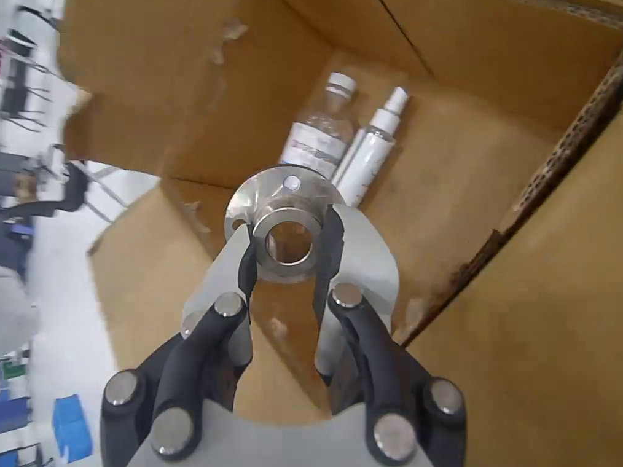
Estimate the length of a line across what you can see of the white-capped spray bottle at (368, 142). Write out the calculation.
Real size ≈ 3.8 cm
Edge pixels: (356, 135), (388, 154)
Size in the image = √((388 - 356)² + (154 - 135)²) = 37 px
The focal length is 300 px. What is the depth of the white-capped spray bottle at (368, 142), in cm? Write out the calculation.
Depth = focal length · real size / size in the image = 300 · 3.8 / 37 = 30.8 cm
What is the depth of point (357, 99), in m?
0.34
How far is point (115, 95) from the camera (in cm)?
27.0
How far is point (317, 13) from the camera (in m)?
0.28
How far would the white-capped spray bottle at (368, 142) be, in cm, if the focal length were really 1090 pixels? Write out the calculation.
Depth = focal length · real size / size in the image = 1090 · 3.8 / 37 = 111.9 cm
